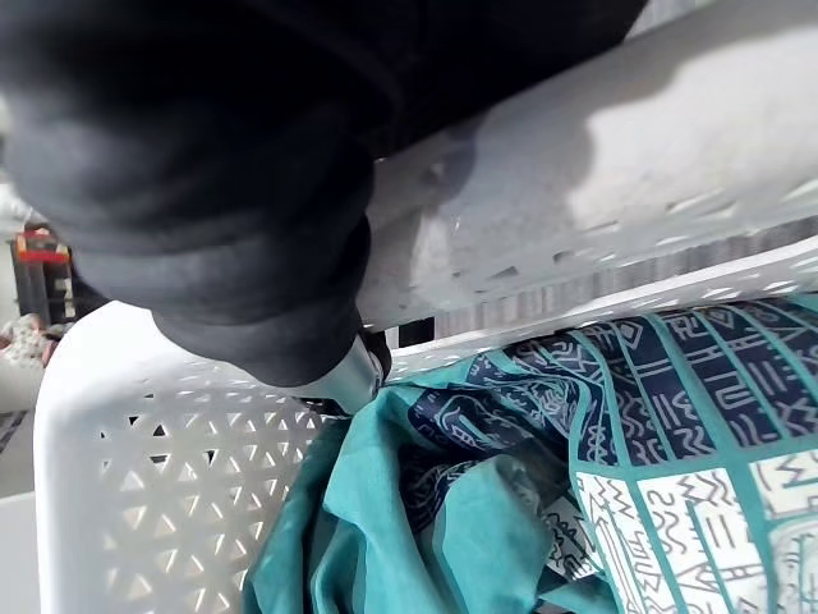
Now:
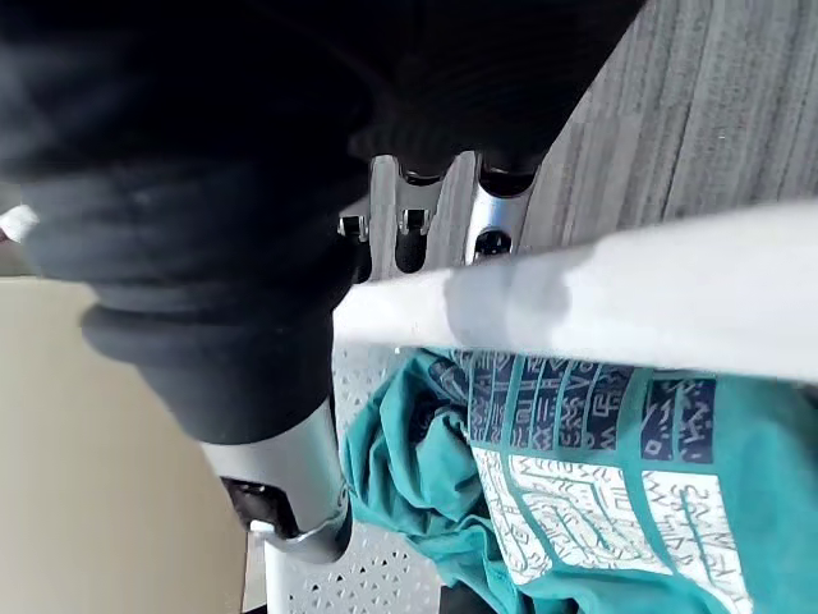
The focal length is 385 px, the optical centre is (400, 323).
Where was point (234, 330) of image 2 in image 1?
on the gripper
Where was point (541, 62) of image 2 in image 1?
on the gripper
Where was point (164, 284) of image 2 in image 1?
on the gripper
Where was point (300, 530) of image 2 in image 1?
on the gripper
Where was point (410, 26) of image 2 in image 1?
on the gripper
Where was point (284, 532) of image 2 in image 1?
on the gripper
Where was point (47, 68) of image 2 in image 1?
on the gripper
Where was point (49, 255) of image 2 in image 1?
on the gripper
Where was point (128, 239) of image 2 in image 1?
on the gripper
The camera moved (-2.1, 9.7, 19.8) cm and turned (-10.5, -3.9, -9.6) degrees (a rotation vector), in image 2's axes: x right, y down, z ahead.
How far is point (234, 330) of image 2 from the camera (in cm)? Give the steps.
Same point in image 1: it moves with the camera, so can't triangulate
Depth ≈ 5.4 cm
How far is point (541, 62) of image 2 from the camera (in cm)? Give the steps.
Same point in image 1: it moves with the camera, so can't triangulate
Depth ≈ 6.2 cm
